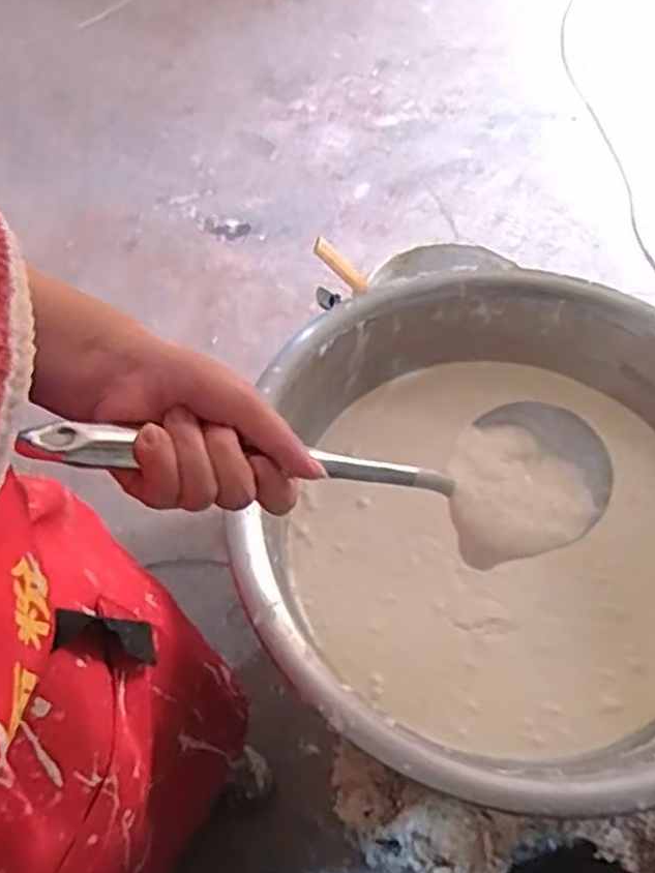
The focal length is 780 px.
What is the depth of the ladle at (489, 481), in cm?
43.8
